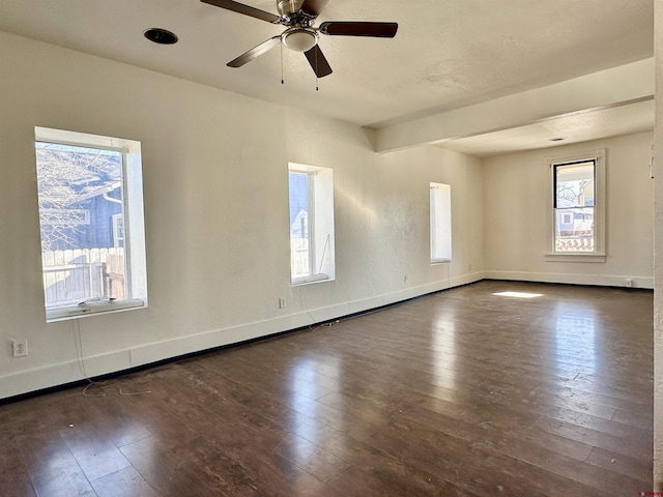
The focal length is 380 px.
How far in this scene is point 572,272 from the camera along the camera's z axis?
7.28m

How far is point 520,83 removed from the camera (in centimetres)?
385

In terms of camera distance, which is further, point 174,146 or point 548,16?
point 174,146

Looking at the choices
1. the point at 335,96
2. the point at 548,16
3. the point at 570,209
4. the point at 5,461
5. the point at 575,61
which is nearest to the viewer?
the point at 5,461

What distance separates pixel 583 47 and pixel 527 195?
16.6 ft

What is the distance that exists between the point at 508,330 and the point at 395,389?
2137 millimetres

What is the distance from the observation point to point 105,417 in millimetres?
2463

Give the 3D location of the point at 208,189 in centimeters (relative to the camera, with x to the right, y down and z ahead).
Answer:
(-124, -59, 379)

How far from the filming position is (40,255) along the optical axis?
286cm

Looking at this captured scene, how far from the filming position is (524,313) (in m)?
5.09

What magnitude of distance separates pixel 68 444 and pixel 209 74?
3072 millimetres

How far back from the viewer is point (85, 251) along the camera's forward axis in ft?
10.7

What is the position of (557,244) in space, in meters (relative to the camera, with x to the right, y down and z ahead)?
(4.50, -0.07, 7.46)

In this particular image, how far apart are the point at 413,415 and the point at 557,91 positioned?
3.58 m

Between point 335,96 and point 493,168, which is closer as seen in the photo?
point 335,96

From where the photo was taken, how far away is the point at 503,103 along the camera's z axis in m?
4.25

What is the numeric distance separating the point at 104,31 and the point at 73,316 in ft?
7.22

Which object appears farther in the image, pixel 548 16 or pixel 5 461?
pixel 548 16

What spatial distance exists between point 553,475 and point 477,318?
3257 millimetres

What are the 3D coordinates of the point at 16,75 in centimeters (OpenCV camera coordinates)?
(-231, -127, 275)

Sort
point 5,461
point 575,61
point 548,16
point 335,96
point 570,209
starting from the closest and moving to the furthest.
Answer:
point 5,461 → point 548,16 → point 575,61 → point 335,96 → point 570,209

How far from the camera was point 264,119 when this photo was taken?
4.25 metres

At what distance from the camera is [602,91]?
363cm
